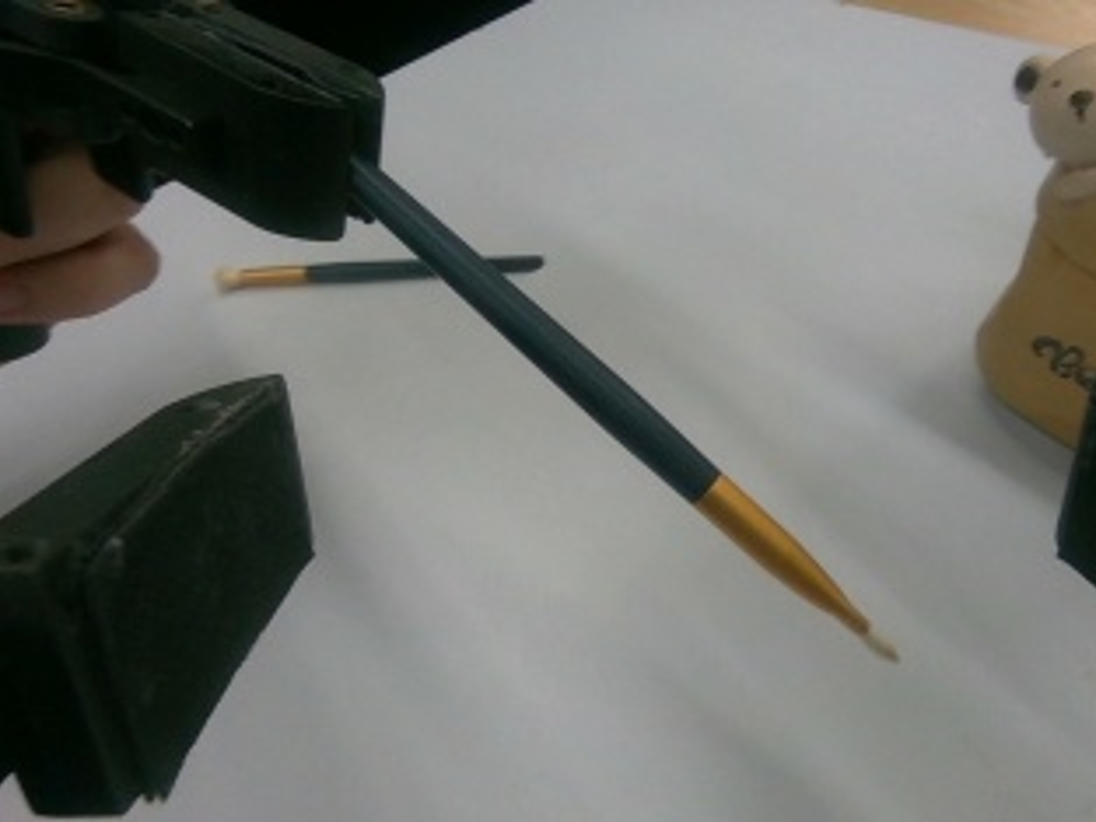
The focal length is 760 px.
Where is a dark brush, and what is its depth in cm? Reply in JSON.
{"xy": [590, 383], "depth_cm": 12.2}
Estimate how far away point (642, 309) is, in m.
0.29
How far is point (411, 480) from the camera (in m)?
0.25
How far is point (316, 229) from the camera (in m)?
0.12
